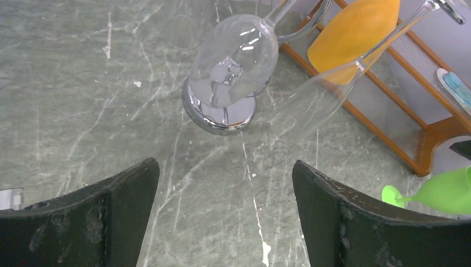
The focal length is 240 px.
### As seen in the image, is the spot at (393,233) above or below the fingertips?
below

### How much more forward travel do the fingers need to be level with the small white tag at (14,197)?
0.041 metres

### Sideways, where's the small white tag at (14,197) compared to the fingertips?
left by 0.265 metres

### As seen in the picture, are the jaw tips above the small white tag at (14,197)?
yes

